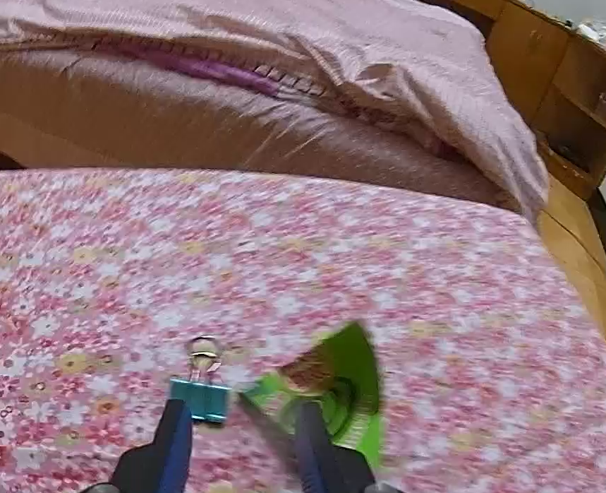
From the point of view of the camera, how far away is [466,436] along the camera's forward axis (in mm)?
188

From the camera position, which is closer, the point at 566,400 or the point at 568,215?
the point at 566,400

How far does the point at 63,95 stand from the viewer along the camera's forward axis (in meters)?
0.736

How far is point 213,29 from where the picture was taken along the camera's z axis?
0.720 meters

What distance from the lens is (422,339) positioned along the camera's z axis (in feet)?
0.746

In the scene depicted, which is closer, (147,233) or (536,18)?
(147,233)

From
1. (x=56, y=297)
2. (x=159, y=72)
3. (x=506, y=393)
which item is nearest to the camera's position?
(x=56, y=297)

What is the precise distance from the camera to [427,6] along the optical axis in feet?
5.639

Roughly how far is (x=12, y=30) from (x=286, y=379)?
1.024 meters

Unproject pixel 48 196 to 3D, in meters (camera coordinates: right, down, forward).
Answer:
(-0.158, -0.036, 0.238)

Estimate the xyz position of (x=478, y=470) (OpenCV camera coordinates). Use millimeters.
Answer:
(87, 102, 175)

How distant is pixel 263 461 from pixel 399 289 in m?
0.134

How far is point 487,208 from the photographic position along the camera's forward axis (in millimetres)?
363

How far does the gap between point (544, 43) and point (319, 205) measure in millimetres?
2686

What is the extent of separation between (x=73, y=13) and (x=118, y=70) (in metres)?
0.252

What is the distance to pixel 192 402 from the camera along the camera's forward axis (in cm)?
16.5

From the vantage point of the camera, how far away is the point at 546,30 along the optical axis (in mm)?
2111

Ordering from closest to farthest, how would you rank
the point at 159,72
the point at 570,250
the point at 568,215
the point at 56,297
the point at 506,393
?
1. the point at 56,297
2. the point at 506,393
3. the point at 159,72
4. the point at 570,250
5. the point at 568,215

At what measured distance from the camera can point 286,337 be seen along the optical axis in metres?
0.206

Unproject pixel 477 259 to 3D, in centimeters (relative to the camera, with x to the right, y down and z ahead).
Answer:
(12.7, 0.7, 29.8)

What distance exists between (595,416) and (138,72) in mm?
809

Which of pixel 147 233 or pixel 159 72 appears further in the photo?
pixel 159 72

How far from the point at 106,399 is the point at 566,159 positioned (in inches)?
104.34
